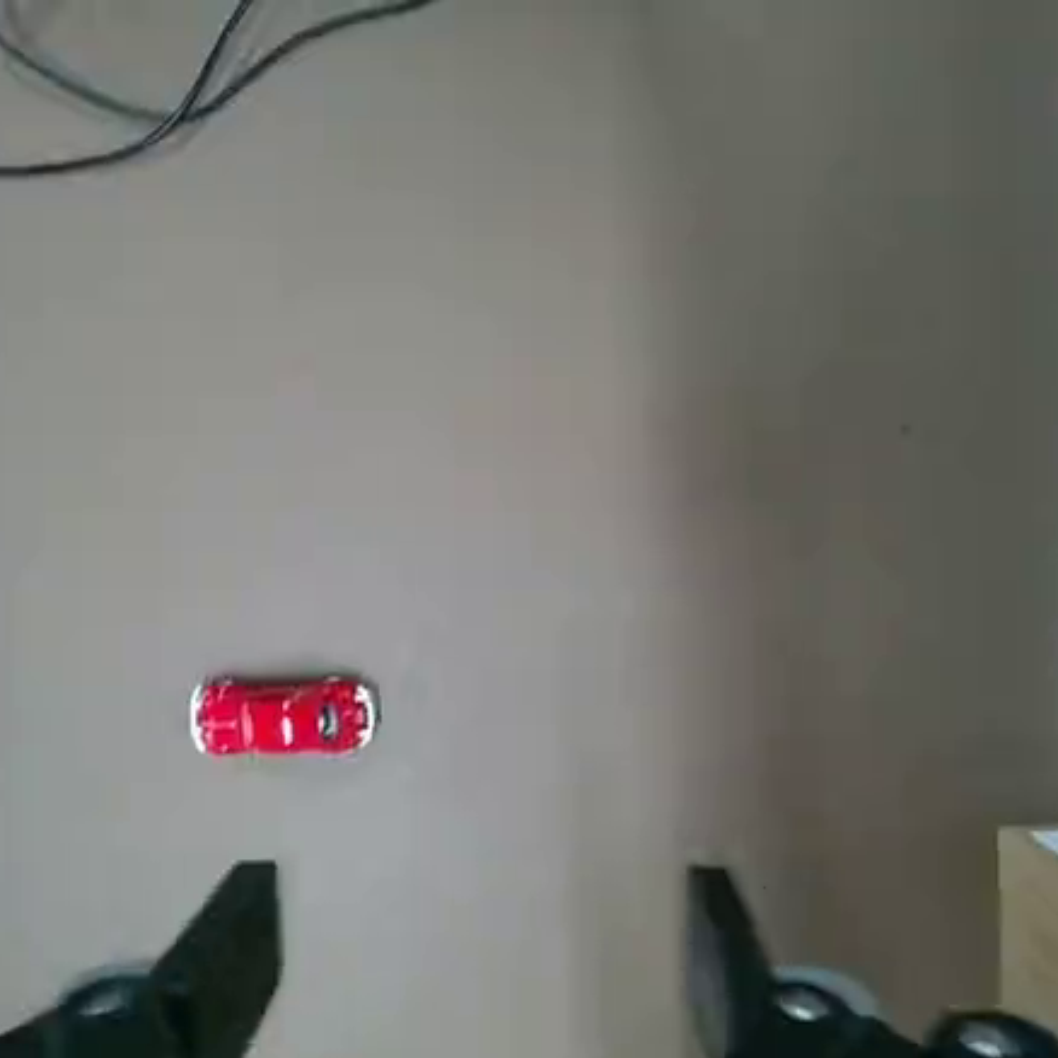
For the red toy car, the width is 42 mm.
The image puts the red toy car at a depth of 586 mm.
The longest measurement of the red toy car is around 118 mm.
